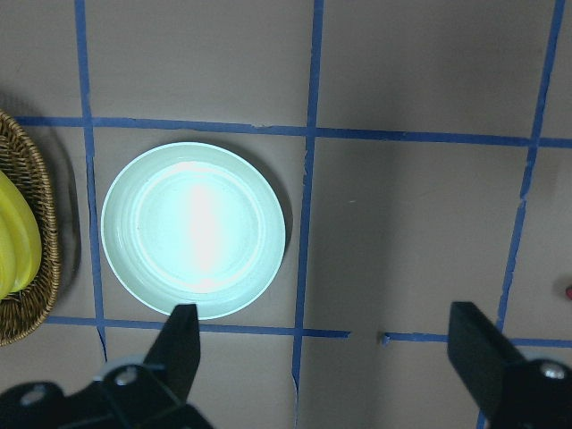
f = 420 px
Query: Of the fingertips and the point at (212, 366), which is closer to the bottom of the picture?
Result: the point at (212, 366)
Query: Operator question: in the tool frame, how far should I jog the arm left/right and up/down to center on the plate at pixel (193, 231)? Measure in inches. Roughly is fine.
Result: left by 5, then down by 2
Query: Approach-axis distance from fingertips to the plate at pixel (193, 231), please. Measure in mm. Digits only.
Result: 301
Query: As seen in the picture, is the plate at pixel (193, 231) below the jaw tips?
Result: no
